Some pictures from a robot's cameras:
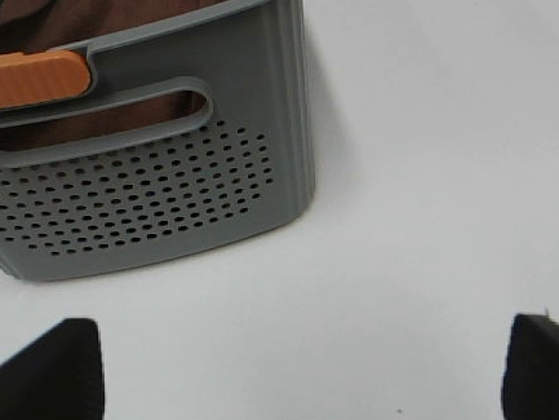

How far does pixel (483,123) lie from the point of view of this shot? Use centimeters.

Depth: 49.5cm.

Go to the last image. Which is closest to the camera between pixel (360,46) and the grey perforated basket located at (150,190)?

It's the grey perforated basket located at (150,190).

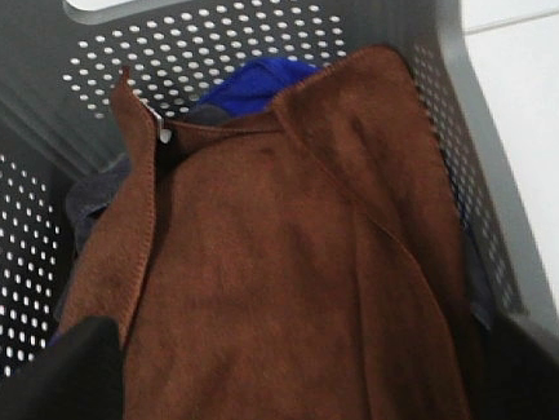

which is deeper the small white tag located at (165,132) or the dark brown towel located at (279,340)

My answer is the small white tag.

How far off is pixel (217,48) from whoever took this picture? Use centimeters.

Roughly 38.9cm.

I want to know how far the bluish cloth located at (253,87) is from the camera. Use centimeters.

The camera is 40.9cm from the bluish cloth located at (253,87).

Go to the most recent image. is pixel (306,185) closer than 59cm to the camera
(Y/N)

Y

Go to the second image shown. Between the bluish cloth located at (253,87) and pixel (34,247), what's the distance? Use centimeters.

Around 16.7cm, point to point.

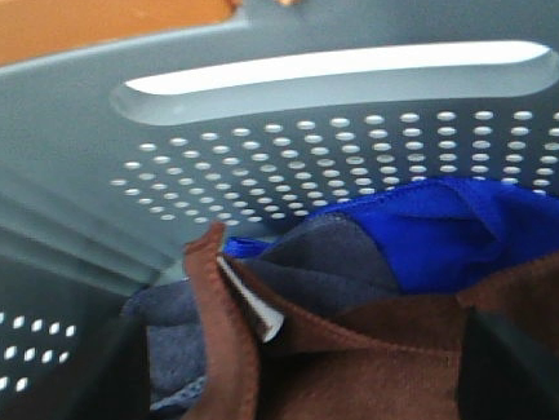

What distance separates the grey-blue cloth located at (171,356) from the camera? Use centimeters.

The grey-blue cloth located at (171,356) sits about 24.3cm away.

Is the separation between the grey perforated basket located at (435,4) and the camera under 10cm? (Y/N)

N

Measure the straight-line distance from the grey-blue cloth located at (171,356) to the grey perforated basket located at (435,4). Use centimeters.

It comes to 16.4cm.

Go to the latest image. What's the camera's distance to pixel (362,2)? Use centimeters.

I'd say 13.6cm.

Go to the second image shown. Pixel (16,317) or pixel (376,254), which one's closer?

Should be pixel (376,254).

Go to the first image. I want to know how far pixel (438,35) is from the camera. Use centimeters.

The depth is 57.1cm.

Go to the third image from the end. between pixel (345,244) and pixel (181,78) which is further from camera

It would be pixel (345,244).

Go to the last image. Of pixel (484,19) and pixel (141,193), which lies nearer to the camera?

Pixel (484,19) is the nearer one.

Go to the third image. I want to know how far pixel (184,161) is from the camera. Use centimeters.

The camera is 21.2cm from pixel (184,161).

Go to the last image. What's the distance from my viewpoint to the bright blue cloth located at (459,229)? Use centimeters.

It's 23.6cm away.

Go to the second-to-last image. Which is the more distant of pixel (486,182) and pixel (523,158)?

Pixel (523,158), it's more distant.

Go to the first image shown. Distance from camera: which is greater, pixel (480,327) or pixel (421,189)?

Pixel (421,189) sits farther back.

